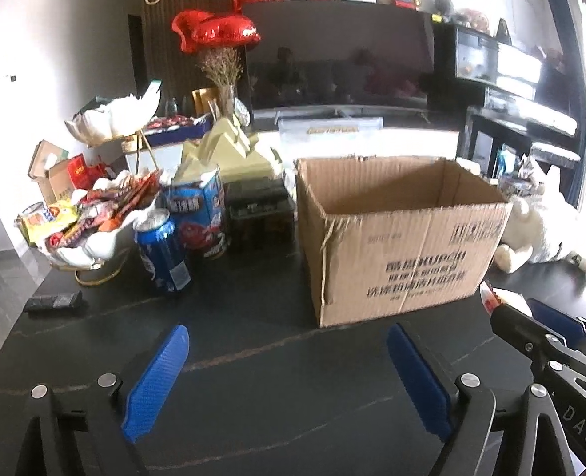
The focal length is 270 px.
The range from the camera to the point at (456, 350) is 25.9 cm.
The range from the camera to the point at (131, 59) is 259.0 cm.
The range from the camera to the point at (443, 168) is 35.9 cm.
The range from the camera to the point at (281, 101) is 150.1 cm.
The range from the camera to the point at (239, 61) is 131.0 cm.
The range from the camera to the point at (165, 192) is 36.1 cm.
